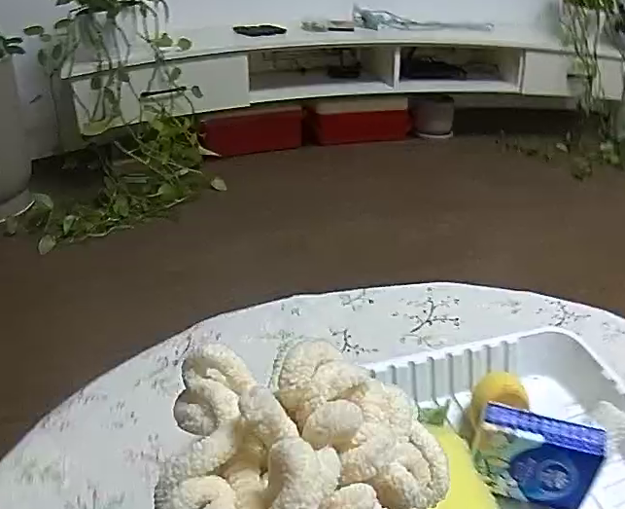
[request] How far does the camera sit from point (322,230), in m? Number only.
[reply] 1.55
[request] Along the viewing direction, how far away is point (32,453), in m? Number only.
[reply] 0.34
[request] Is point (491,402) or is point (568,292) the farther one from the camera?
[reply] point (568,292)
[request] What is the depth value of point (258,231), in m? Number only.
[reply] 1.55
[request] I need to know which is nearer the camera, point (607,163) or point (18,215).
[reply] point (18,215)
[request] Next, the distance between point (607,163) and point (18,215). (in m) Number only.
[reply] 2.04
